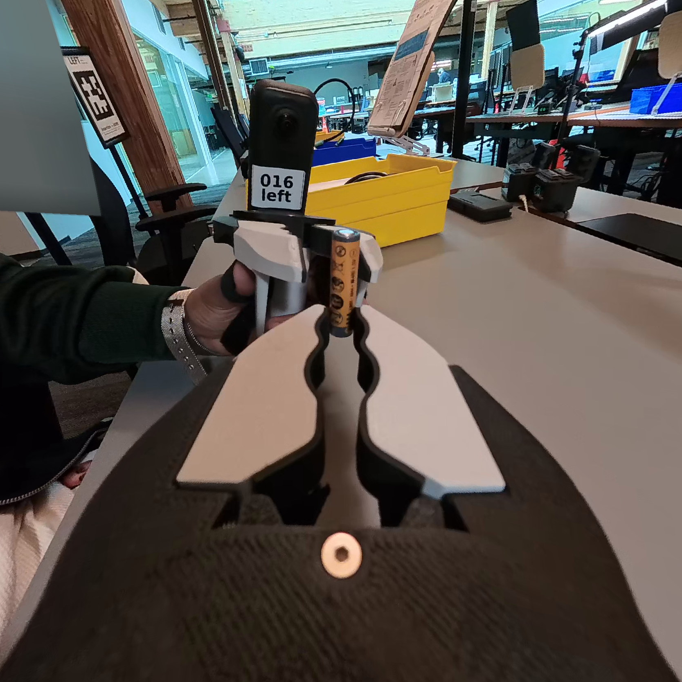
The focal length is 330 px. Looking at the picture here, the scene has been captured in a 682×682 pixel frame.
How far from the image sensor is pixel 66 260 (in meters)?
0.733

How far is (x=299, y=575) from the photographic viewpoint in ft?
0.163

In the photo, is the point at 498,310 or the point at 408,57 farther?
the point at 408,57

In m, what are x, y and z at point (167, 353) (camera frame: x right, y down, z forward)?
(-0.151, 0.009, 0.288)

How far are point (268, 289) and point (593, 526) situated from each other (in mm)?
140

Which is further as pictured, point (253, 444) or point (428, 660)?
point (253, 444)

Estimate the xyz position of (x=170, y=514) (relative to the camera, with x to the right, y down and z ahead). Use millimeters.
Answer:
(-30, 30, 61)

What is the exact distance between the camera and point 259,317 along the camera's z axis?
0.167 m

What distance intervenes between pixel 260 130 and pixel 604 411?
29.6cm

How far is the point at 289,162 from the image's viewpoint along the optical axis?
232 millimetres

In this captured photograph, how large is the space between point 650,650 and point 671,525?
0.174 meters

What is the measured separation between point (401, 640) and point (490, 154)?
16.911 ft

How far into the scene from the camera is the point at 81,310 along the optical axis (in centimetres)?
27.5

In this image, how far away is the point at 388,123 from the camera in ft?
3.474

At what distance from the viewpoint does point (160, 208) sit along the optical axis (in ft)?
5.192

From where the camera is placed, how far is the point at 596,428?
211 millimetres

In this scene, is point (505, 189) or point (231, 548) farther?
point (505, 189)

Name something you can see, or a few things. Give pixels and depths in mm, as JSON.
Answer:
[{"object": "grey table", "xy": [524, 317], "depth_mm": 316}, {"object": "upright yellow battery", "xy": [343, 283], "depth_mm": 124}]
